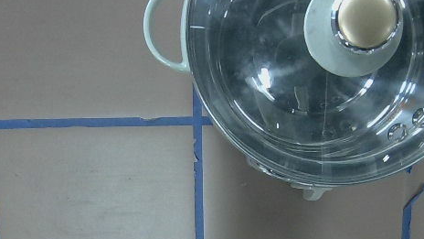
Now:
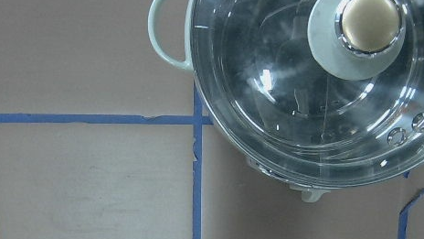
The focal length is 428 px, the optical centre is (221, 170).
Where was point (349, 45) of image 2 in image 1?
[346, 42]
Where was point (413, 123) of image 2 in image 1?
[413, 118]
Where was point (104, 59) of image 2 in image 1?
[102, 62]
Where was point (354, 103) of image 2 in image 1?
[353, 100]
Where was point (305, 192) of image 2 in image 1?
[307, 191]
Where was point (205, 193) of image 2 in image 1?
[206, 194]
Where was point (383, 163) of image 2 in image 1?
[385, 158]
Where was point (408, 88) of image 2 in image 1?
[407, 83]
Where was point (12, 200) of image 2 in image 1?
[14, 205]
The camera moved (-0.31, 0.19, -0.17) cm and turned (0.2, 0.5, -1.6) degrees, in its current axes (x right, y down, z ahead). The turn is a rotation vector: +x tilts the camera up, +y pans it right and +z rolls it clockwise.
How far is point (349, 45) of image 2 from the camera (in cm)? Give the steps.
Same point in image 1: (346, 42)
Lens distortion: small
Without the rotation = (346, 42) rotated by (-0.2, -0.5, 1.6) degrees = (345, 47)
Parallax in x = 345 - 349 = -4 px, too small to triangulate
Depth ≈ 27.6 cm
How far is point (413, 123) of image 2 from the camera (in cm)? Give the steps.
Same point in image 1: (413, 118)
Lens distortion: small
Without the rotation = (413, 118) rotated by (-0.2, -0.5, 1.6) degrees = (410, 125)
Parallax in x = 410 - 413 = -3 px, too small to triangulate
Depth ≈ 35.8 cm
